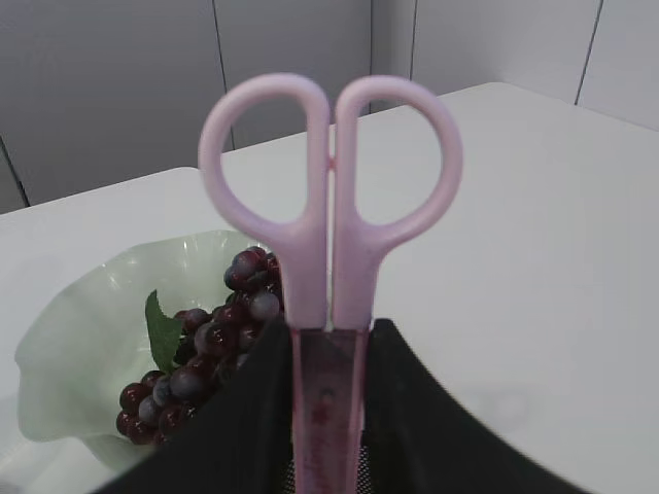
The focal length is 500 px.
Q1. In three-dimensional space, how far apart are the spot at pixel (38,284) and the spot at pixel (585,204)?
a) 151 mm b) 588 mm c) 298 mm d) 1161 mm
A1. b) 588 mm

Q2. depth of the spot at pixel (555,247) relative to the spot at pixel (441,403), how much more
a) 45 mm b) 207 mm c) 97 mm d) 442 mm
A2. d) 442 mm

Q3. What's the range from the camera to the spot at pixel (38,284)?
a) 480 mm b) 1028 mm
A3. a) 480 mm

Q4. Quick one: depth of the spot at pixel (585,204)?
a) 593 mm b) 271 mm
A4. a) 593 mm

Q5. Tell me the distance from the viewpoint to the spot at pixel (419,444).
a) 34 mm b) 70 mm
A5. b) 70 mm

